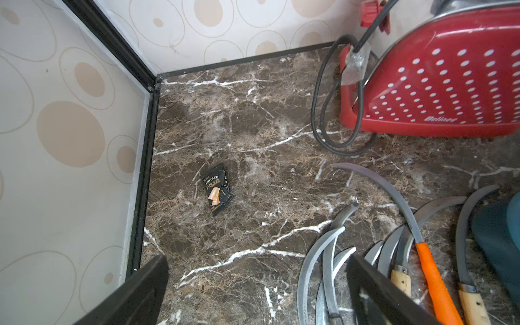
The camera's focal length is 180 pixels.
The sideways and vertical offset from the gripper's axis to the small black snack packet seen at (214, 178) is 8.1 centimetres to the left and 9.0 centimetres down.
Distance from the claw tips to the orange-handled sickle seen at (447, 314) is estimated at 32.3 centimetres.
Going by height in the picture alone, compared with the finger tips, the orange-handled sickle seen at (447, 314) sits lower.
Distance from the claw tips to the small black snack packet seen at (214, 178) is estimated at 25.5 centimetres.
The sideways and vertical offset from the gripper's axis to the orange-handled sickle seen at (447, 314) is 25.2 centimetres to the right and 19.1 centimetres down.
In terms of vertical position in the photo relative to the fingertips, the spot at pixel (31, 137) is further up.
